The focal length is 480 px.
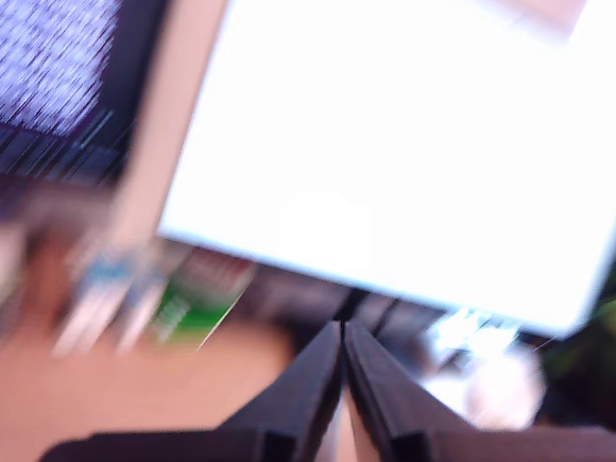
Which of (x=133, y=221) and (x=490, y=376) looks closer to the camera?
(x=133, y=221)

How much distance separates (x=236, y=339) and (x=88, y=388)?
0.209 metres

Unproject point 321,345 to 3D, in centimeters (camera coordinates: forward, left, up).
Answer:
(11.4, -0.3, -2.7)

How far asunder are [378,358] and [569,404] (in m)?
0.749

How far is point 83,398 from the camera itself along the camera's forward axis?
0.454 meters

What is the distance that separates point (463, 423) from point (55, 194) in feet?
1.624

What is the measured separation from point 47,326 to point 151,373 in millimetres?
113

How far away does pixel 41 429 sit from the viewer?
1.312 feet

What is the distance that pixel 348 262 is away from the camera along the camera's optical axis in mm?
463

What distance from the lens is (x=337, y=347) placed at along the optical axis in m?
0.114

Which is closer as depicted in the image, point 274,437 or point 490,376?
point 274,437

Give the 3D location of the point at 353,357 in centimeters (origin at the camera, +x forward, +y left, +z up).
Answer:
(10.9, -1.0, -2.9)

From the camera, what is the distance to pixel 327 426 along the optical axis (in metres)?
0.103

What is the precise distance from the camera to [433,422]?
80 mm

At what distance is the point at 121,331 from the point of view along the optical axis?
0.533 meters

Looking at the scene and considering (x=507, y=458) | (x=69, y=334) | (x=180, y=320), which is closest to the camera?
(x=507, y=458)

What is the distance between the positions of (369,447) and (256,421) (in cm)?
2.6

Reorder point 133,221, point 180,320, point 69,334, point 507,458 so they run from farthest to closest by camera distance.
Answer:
point 180,320
point 69,334
point 133,221
point 507,458

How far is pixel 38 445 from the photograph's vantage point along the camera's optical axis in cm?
38.2

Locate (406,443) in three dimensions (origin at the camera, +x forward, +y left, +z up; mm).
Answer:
(66, -14, -29)

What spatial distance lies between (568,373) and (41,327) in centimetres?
70.5

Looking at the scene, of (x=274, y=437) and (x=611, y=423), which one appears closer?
(x=274, y=437)

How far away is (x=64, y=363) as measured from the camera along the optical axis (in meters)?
0.494
